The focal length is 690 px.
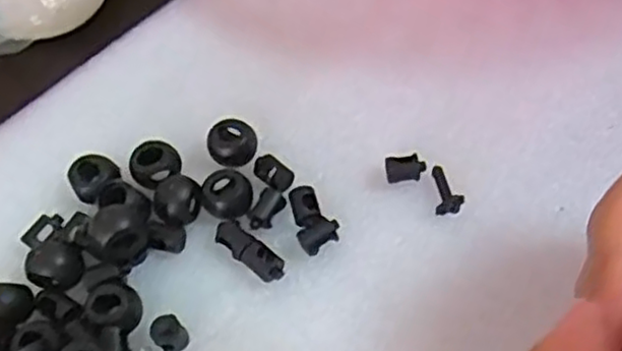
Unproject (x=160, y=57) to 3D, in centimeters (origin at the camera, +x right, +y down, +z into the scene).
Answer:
(-6.1, -4.8, 30.1)

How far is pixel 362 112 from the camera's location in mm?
278

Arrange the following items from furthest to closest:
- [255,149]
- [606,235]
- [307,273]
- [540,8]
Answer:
[540,8] → [255,149] → [307,273] → [606,235]

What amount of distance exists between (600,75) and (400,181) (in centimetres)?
9.4

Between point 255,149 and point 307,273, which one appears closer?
point 307,273

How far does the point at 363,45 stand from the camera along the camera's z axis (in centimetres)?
29.6

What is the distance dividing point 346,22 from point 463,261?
12.1 centimetres

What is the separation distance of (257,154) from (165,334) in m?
0.077

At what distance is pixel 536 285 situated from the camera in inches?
9.08

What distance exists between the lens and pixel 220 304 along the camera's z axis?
24.1 centimetres

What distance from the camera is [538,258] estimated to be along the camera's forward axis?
0.773ft

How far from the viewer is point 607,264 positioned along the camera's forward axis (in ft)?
0.497

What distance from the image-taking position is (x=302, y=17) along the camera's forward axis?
0.307m

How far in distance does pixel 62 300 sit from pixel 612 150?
0.203m

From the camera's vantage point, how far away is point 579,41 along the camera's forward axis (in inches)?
11.13

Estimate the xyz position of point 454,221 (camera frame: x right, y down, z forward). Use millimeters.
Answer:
(52, 16, 245)

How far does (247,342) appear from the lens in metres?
0.233

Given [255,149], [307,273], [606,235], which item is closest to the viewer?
[606,235]

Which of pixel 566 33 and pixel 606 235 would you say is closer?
pixel 606 235

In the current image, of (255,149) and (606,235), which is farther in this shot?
(255,149)

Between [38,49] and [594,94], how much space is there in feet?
0.773

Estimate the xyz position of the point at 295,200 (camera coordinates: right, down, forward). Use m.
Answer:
(-0.005, 0.009, 0.250)

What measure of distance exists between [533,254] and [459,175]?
4.0 centimetres
